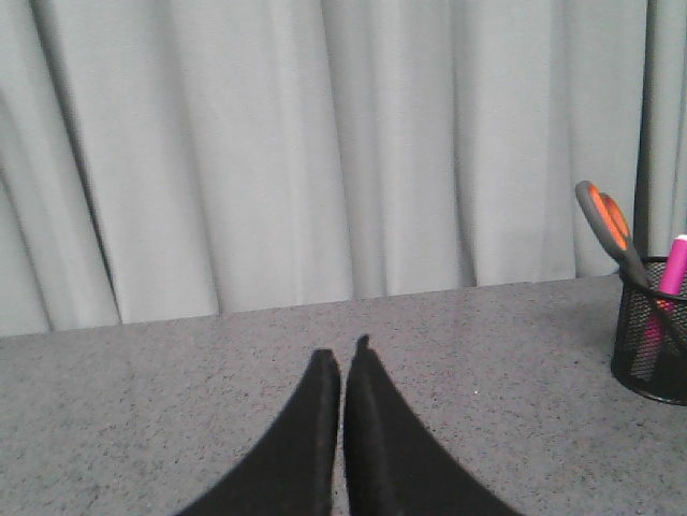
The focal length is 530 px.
**Is the spot at pixel x=359, y=82 in front of the spot at pixel x=657, y=277, as seen from the camera?**
nope

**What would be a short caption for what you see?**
Desk organizer beside a curtain

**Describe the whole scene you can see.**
A speckled grey surface stretches out in front of a pale grey curtain, with my dark gripper fingers at the bottom of the view. At the right edge stands a black mesh cup holding scissors with grey and orange handles and something pink. The rest of the surface is empty.

**Who's farther from the camera here, the bin at x=652, y=343 or the spot at pixel x=136, y=133? Answer in a sentence.**
Between the bin at x=652, y=343 and the spot at pixel x=136, y=133, the more distant from the lens is the spot at pixel x=136, y=133.

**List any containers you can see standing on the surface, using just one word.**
Cup

